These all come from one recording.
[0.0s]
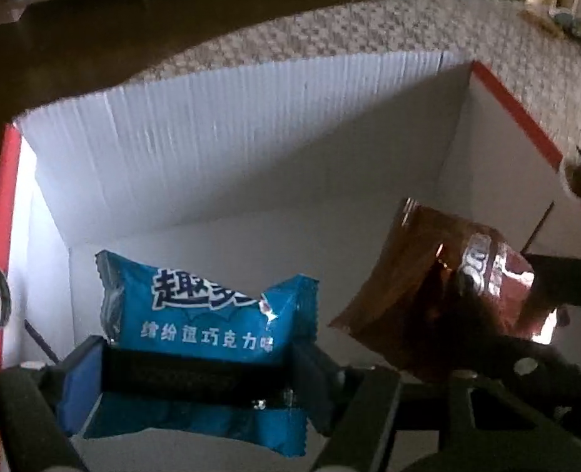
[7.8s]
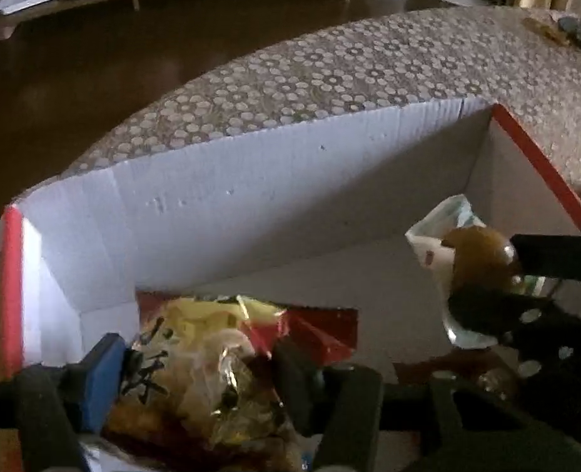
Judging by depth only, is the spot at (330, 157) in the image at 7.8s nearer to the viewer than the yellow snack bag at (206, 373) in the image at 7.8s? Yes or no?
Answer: no
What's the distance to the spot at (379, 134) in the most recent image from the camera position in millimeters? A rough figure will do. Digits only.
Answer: 250
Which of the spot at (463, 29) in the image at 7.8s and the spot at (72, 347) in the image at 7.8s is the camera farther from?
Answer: spot at (463, 29) in the image at 7.8s
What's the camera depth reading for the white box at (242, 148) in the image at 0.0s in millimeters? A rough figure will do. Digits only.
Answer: 268
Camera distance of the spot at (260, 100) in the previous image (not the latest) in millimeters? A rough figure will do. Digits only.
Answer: 249
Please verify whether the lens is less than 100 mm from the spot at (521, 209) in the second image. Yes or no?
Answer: no
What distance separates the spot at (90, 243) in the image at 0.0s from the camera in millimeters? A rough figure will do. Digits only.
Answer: 284
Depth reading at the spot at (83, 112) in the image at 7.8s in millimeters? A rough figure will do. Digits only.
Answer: 1187
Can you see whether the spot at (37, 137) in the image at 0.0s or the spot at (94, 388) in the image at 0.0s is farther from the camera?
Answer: spot at (37, 137) in the image at 0.0s
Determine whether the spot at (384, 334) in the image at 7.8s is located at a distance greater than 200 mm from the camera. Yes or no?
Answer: yes
